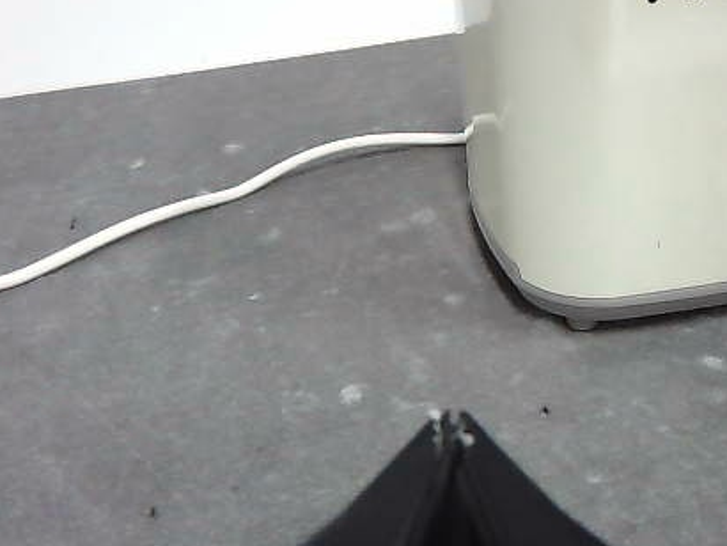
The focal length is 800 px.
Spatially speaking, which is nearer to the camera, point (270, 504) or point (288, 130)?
point (270, 504)

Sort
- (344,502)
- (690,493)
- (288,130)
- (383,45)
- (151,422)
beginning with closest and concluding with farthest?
(690,493) → (344,502) → (151,422) → (288,130) → (383,45)

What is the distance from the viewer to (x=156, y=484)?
0.303m

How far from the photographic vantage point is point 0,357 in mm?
390

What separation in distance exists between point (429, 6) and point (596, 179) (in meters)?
0.502

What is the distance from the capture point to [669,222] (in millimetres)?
294

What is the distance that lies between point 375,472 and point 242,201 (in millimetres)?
249

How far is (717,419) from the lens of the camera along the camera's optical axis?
283mm

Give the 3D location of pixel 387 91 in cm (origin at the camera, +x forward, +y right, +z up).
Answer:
(62.6, 1.9, 14.1)

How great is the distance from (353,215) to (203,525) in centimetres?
21.8

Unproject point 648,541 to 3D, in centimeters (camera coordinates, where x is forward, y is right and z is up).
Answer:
(24.5, 8.9, -8.5)

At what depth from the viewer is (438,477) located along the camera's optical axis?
10.8 centimetres

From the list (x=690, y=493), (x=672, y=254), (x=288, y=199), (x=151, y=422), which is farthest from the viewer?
(x=288, y=199)

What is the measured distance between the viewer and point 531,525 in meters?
0.091

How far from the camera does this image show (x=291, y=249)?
43.6 cm

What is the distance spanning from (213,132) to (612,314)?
366 millimetres

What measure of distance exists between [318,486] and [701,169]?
7.05 inches

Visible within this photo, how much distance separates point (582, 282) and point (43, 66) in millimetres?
575

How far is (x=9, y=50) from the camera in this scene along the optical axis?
716mm

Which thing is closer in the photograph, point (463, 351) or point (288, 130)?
point (463, 351)

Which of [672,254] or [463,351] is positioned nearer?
[672,254]

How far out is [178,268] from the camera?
17.18 inches

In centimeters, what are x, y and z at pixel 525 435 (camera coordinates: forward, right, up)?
(29.2, 6.0, -6.0)
